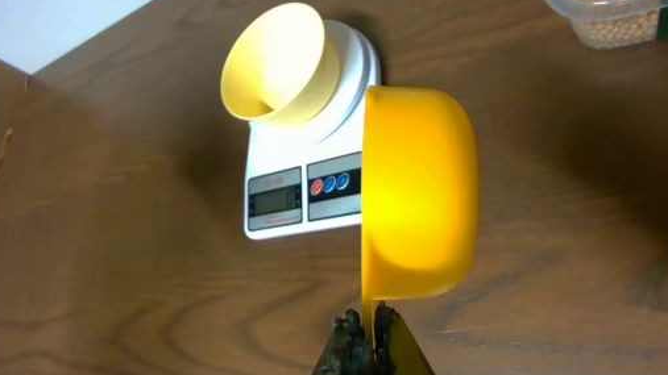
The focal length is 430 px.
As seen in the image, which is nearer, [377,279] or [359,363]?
[359,363]

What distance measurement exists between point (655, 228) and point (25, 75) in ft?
3.89

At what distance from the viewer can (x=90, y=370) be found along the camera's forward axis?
51.7 cm

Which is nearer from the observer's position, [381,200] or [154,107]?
[381,200]

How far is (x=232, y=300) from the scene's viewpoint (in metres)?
0.43

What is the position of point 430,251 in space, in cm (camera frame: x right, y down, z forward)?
(2.1, 1.4, 9.3)

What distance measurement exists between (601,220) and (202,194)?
41.1 centimetres

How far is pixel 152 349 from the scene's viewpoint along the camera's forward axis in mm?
472

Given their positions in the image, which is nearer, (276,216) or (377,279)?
(377,279)

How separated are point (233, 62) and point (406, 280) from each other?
0.38 m

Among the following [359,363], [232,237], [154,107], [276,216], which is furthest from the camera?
[154,107]

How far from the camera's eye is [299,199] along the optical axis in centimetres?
40.3

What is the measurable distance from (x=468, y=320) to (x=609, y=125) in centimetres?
17.1

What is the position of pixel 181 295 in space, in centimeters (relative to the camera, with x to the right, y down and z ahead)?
(-16.7, 11.9, 47.4)

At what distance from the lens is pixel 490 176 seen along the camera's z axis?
0.33 m

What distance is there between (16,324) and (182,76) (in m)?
0.44

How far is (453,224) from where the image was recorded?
0.09m

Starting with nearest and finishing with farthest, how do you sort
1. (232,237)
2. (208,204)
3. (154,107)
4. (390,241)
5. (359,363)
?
(359,363) < (390,241) < (232,237) < (208,204) < (154,107)

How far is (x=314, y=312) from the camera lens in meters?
0.37

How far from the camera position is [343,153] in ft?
1.27

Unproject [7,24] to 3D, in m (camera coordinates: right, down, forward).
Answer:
(-0.625, -0.313, 0.861)

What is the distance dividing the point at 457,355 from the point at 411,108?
0.813 feet

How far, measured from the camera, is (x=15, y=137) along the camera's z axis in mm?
912
